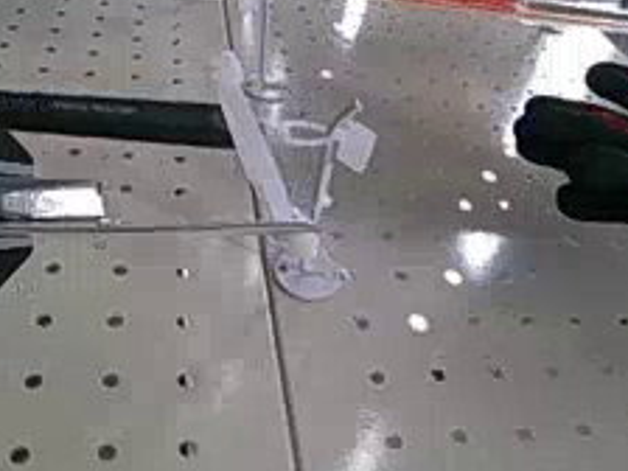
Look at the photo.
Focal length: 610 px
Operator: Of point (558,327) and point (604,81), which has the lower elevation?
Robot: point (558,327)
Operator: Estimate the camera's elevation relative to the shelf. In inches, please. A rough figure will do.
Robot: 8
